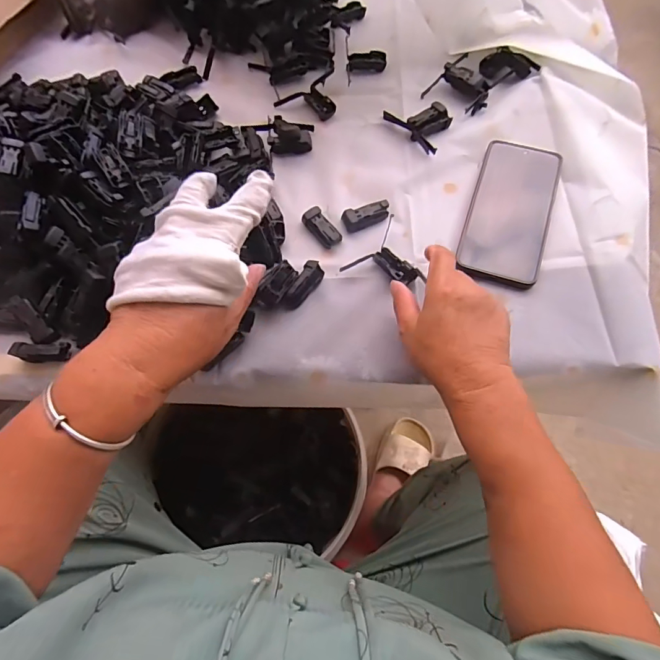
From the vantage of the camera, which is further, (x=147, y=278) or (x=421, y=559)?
(x=421, y=559)

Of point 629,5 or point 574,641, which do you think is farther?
point 629,5

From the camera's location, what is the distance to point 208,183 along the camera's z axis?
0.306m

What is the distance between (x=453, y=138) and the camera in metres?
0.463

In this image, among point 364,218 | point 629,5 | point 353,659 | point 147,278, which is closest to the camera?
point 353,659

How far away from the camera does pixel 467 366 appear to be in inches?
11.81

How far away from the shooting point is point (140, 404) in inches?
10.07

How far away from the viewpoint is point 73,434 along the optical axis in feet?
0.785

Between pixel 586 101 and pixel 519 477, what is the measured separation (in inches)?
17.51

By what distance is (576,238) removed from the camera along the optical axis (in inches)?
16.13

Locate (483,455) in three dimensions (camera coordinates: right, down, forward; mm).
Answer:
(107, 87, 290)

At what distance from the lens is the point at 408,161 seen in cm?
45.2

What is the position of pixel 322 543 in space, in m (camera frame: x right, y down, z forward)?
(-0.009, 0.255, 0.497)

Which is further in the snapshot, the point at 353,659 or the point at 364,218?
the point at 364,218

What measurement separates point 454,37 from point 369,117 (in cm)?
14.2

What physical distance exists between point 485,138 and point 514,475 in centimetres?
36.0

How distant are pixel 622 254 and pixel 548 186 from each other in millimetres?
101

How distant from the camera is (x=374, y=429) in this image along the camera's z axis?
844mm

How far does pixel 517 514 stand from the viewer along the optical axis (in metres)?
0.274

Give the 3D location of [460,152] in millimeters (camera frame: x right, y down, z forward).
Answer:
(142, -194, 455)

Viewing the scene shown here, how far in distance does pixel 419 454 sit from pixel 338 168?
0.541 meters

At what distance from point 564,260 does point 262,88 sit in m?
0.398

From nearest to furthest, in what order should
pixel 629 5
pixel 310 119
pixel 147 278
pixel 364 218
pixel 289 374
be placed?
pixel 147 278 < pixel 289 374 < pixel 364 218 < pixel 310 119 < pixel 629 5
